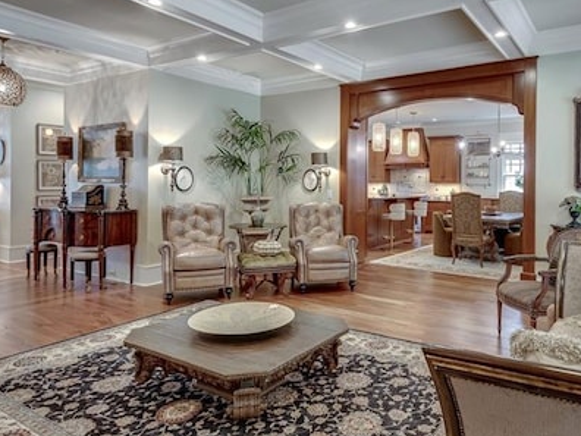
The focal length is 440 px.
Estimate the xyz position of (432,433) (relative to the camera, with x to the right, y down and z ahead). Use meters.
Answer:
(0.73, 1.09, 2.24)

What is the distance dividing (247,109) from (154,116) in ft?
5.64

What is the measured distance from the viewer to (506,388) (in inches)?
37.7

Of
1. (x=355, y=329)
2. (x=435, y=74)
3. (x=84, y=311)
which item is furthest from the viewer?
(x=435, y=74)

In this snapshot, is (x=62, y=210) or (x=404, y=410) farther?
(x=62, y=210)

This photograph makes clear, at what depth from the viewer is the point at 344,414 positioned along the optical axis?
97.7 inches

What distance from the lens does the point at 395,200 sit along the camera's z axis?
8696 mm

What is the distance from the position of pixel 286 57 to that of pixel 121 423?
4.08 m

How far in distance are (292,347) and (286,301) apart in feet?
7.44

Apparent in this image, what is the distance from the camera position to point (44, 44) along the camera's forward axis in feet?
16.0

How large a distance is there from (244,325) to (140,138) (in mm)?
3774

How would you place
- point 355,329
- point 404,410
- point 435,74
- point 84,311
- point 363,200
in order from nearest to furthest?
1. point 404,410
2. point 355,329
3. point 84,311
4. point 435,74
5. point 363,200

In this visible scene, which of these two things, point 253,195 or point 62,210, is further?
point 253,195

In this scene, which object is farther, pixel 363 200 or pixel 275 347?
pixel 363 200

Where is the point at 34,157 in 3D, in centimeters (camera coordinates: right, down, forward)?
(-415, -103, 779)

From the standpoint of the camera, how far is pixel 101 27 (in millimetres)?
4882

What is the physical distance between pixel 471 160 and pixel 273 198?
227 inches

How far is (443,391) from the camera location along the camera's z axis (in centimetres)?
108

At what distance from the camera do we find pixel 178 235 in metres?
5.36

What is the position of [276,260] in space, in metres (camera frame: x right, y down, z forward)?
(-0.13, 0.48, 5.24)

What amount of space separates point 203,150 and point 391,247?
4122 millimetres

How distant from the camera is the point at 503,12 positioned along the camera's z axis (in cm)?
360

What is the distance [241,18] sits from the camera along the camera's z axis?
169 inches
